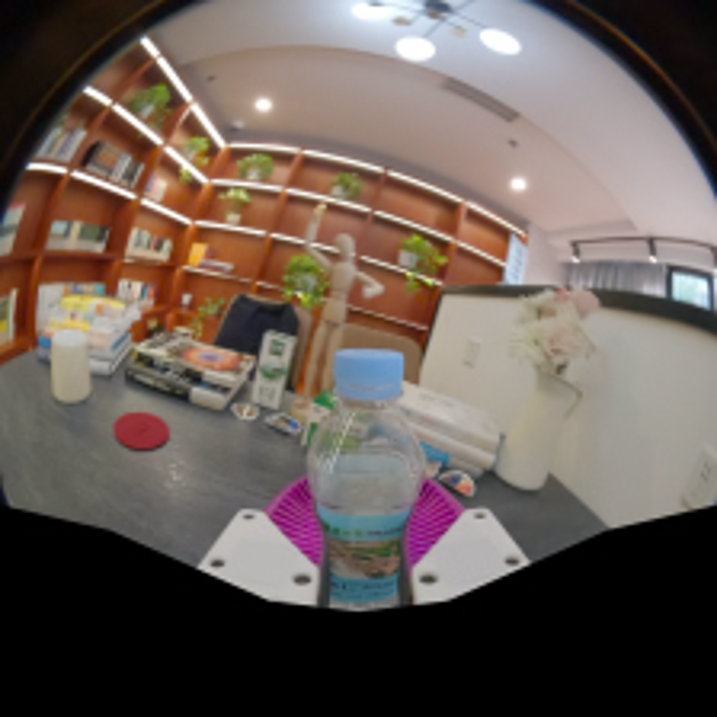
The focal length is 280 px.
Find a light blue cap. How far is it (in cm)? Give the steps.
Location: (369, 376)
Opposite edges: (368, 350), (368, 398)
Size in the image = 398 - 350 = 48 px
Actual size ≈ 1.7 cm
Distance from the camera = focal length * actual size / size in the image = 280 * 1.7 / 48 = 9.9 cm
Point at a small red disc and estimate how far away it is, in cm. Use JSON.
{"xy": [142, 430], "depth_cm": 26.9}
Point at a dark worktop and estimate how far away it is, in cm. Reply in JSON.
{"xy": [145, 481], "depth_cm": 19.9}
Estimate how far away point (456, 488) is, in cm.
38.6
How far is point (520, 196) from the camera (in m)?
1.959
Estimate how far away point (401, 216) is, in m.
2.343
